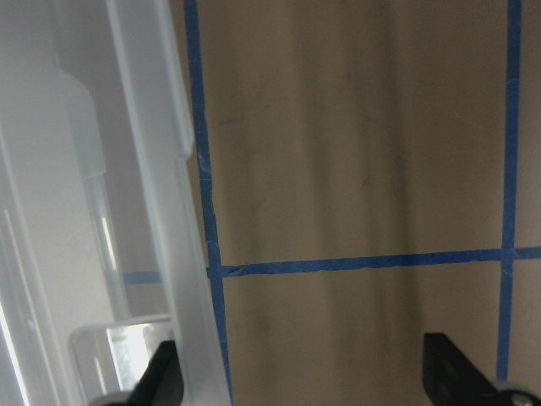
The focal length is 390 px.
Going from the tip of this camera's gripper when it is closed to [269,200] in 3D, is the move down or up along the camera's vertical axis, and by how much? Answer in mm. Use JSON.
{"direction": "up", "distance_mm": 60}

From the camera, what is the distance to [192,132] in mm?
301

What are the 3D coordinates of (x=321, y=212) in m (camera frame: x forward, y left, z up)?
(0.312, -0.039, -0.008)

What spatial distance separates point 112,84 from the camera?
29.3cm

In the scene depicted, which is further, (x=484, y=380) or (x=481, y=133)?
(x=481, y=133)

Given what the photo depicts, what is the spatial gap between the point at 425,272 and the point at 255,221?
144 mm

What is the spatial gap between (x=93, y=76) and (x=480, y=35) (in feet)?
0.941

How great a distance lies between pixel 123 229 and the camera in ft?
1.016

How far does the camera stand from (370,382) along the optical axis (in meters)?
0.338

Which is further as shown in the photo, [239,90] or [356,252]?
[356,252]

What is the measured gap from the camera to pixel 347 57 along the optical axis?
291mm

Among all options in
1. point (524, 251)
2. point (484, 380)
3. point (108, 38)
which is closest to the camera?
point (484, 380)

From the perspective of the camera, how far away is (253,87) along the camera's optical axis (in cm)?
29.5

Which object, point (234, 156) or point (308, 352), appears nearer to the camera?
point (234, 156)

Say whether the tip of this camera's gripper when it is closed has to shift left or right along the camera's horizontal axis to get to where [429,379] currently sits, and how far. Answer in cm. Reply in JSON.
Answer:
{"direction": "right", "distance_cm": 4.5}

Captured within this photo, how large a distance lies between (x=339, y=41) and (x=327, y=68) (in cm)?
2.1

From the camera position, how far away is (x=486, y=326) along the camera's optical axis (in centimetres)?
32.8

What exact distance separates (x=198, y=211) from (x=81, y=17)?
0.538 feet

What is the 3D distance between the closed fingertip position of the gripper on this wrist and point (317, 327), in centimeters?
17.7

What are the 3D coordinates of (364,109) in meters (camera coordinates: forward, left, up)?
(0.298, -0.070, 0.071)

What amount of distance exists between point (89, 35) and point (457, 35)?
269 millimetres

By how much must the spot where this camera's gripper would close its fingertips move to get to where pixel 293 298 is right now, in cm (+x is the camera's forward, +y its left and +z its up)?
(16.4, -0.6, -2.1)

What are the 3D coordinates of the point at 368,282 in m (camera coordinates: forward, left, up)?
(0.322, -0.079, -0.065)

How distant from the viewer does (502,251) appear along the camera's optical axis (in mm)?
316

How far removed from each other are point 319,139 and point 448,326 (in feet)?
0.624

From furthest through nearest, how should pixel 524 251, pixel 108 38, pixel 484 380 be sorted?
pixel 524 251, pixel 108 38, pixel 484 380

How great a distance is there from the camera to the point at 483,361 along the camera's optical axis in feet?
1.094
